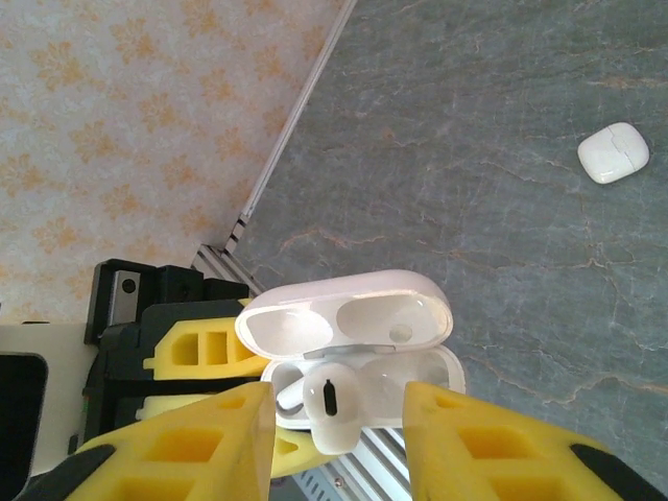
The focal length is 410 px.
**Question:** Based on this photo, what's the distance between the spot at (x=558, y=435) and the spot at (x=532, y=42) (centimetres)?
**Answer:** Around 46 centimetres.

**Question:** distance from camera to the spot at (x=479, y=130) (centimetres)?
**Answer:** Around 44 centimetres.

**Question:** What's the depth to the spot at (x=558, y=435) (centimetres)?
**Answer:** Around 7 centimetres.

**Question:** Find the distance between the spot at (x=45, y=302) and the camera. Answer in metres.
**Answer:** Around 0.60 metres.

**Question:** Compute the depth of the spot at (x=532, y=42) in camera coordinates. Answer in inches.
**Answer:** Around 16 inches.

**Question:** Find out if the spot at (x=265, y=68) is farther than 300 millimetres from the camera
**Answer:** Yes.

